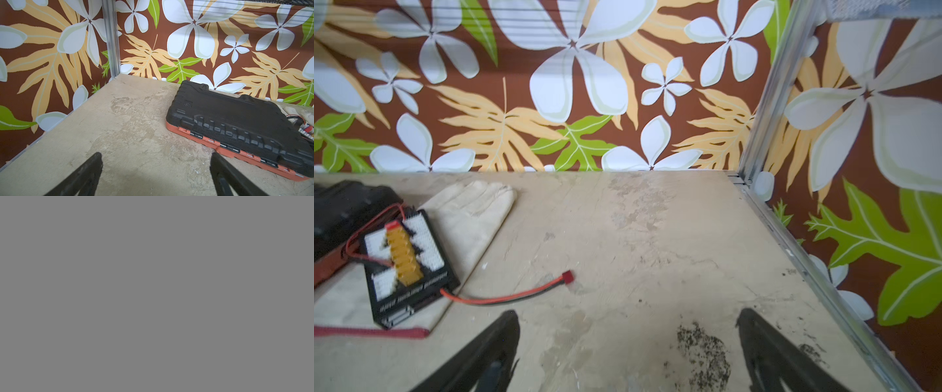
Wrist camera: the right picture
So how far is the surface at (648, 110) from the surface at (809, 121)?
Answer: About 27.5 centimeters, straight-line.
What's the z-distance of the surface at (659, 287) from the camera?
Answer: About 27.0 centimeters.
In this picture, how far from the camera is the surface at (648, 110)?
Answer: Maybe 44.8 centimeters.
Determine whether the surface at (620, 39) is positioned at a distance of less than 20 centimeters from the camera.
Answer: No.
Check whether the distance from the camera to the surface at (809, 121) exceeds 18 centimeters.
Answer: Yes.
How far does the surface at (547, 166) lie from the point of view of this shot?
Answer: It's roughly 50.8 centimeters from the lens.
